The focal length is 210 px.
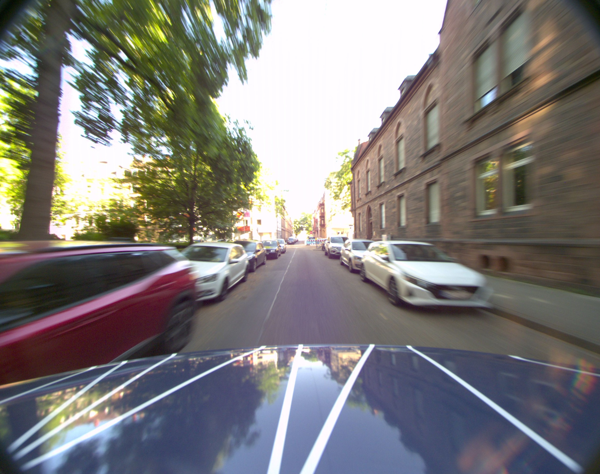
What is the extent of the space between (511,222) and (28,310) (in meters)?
9.44

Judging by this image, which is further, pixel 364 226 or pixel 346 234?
pixel 346 234

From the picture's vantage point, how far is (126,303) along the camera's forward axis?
2.23 metres

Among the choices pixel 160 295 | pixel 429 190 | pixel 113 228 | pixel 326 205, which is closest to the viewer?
pixel 160 295

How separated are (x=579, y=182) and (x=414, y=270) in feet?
13.4

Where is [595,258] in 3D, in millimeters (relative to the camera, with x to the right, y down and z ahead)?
(6034, 392, 4327)

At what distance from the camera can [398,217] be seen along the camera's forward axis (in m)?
14.0

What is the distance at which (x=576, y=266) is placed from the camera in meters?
4.60

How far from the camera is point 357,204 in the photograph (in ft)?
78.7

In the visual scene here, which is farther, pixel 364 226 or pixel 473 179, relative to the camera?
pixel 364 226

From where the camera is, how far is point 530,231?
18.5 feet

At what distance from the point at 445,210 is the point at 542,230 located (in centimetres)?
372

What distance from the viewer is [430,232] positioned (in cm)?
1031

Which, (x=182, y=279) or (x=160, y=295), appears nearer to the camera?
(x=160, y=295)

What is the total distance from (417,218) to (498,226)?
5.08 metres

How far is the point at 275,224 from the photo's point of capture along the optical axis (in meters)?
45.2

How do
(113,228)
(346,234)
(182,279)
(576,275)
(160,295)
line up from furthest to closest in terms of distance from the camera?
(346,234), (113,228), (576,275), (182,279), (160,295)

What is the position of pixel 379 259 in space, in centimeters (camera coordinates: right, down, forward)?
(228, 57, 613)

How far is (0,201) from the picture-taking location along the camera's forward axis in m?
27.0

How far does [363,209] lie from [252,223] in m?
26.9

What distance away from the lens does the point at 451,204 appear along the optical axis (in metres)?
8.59

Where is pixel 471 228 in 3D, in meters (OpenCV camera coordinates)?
(6.13, -0.39, 7.58)

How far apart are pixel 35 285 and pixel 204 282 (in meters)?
3.32
